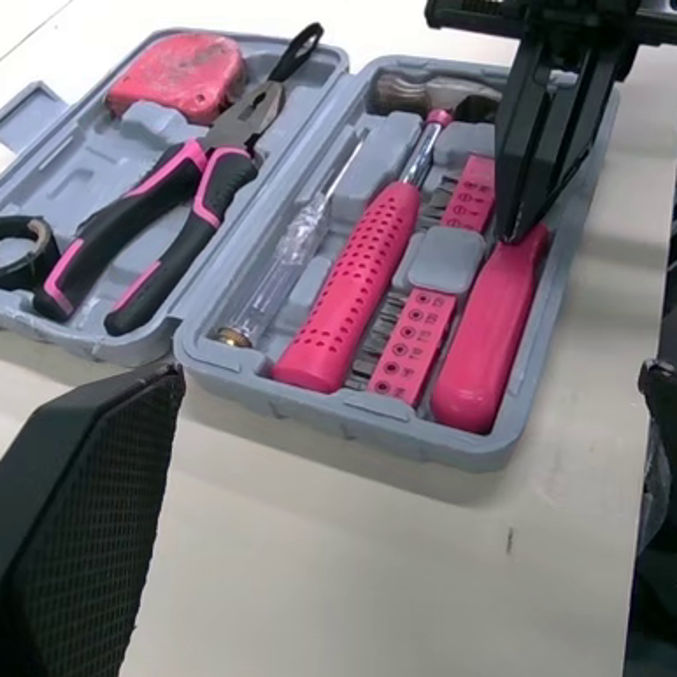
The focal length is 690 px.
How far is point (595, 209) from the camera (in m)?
0.283
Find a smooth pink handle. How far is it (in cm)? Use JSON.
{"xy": [495, 325], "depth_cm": 22.5}
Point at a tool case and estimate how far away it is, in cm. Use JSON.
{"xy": [85, 167], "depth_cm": 32.8}
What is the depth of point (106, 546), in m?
0.074
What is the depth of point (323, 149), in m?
0.302
